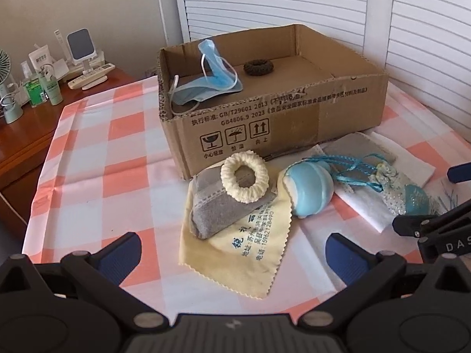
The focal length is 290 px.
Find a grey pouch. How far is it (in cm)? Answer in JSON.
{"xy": [221, 207], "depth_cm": 24.9}
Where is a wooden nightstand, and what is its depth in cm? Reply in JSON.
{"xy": [21, 136], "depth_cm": 54.7}
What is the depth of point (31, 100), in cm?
63.3
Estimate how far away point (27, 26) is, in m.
0.663
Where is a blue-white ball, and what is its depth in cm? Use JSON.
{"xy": [308, 192], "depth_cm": 22.8}
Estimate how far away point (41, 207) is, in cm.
29.0
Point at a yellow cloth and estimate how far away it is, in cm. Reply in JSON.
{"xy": [244, 255], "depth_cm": 23.1}
